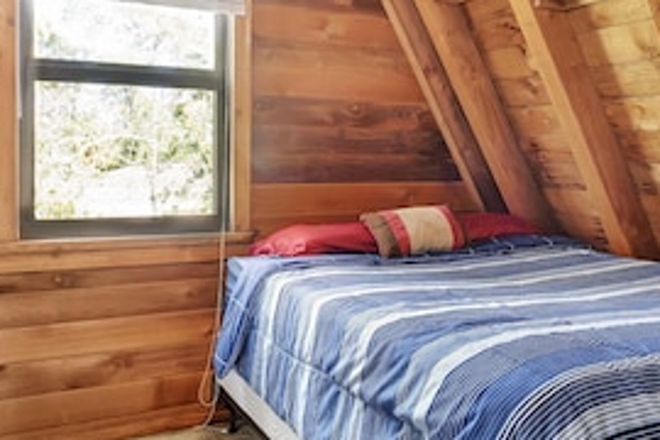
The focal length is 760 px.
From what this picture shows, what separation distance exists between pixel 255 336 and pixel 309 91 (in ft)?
3.76

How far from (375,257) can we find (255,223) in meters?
0.59

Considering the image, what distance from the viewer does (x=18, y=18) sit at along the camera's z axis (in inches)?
111

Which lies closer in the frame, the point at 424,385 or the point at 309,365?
the point at 424,385

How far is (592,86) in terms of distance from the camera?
2.71 meters

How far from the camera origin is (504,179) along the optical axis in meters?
3.45

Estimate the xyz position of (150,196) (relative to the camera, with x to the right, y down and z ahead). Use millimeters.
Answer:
(-706, -102, 3157)

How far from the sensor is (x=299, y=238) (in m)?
2.98

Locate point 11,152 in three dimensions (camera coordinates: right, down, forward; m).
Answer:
(-1.12, -0.25, 2.85)

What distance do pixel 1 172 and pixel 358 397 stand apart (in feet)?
5.42

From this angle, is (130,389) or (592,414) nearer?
(592,414)

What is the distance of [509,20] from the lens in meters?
2.93

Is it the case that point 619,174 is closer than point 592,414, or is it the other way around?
point 592,414

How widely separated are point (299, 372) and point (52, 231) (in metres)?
1.24

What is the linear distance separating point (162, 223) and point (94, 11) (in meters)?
0.87

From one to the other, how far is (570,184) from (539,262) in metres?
0.59

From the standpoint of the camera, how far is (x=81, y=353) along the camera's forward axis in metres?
3.04

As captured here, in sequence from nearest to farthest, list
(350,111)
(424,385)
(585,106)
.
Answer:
(424,385) → (585,106) → (350,111)

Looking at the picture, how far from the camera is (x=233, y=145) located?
3.20 meters

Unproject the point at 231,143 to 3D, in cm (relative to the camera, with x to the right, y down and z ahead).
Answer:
(-40, -33, 320)

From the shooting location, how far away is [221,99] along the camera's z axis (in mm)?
3206

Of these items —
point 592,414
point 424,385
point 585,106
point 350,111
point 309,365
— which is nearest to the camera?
point 592,414

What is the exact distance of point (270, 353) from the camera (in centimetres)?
254
